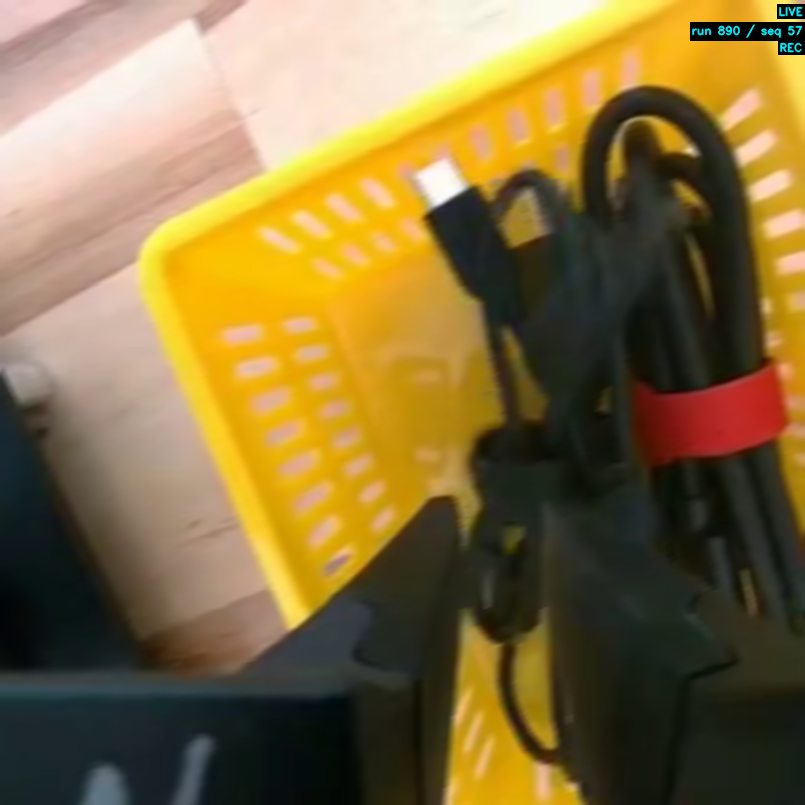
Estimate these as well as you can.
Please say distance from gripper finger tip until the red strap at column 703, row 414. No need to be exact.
0.04 m.
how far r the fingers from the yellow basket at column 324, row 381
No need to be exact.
0.07 m.
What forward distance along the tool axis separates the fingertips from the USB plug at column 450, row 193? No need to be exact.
0.04 m forward.
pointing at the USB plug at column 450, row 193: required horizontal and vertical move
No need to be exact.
0.01 m left and 0.05 m up should do it.
